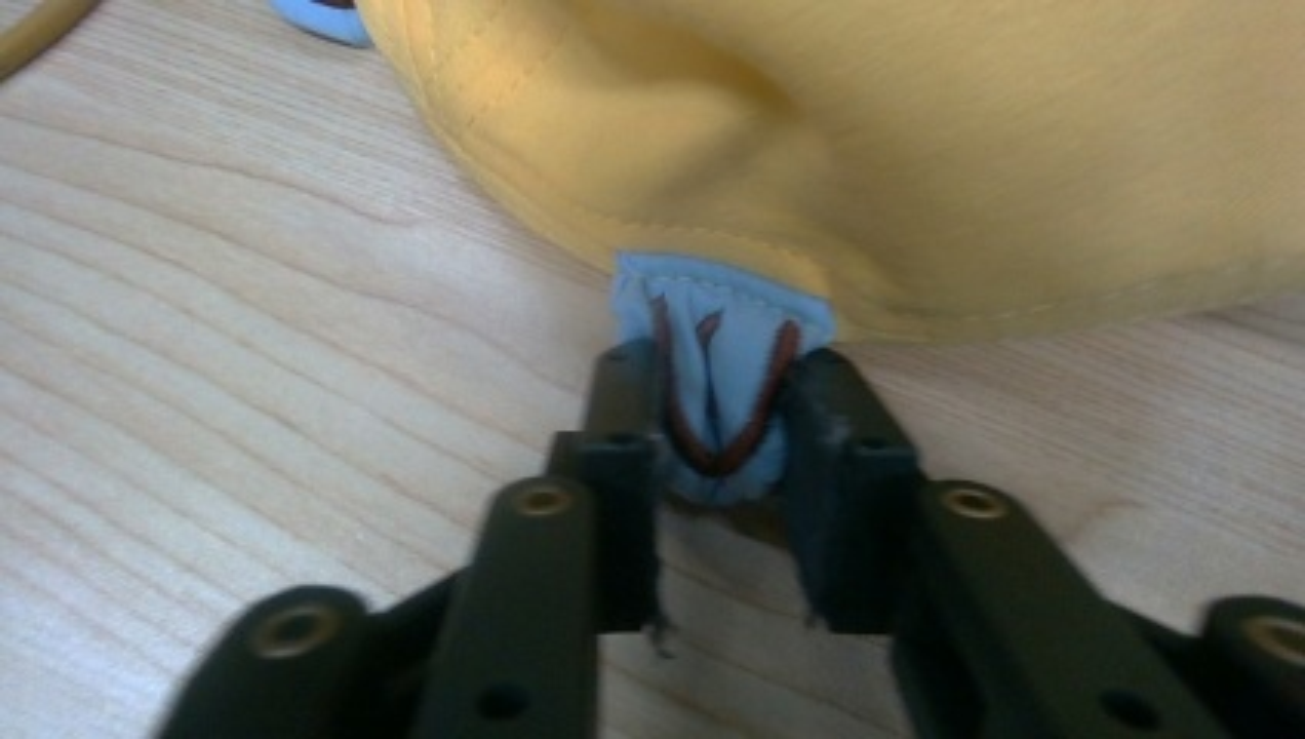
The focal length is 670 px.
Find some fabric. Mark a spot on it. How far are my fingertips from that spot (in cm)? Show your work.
Where the fingertips would meet: at (703, 420), depth ≈ 11.2 cm
Fabric: at (737, 327), depth ≈ 9.2 cm
Ahead = object depth - fingertip depth = 9.2 - 11.2 = -2.0 cm
Right of the fingertips ≈ 0.3 cm
Down from the fingertips ≈ -1.4 cm
Total distance = sqrt(ahead^2 + right^2 + down^2) = sqrt((-2.0)^2 + 0.3^2 + (-1.4)^2) = 2.5 cm
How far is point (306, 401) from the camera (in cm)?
11.8
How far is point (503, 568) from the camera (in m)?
0.061
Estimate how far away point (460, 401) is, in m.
0.119
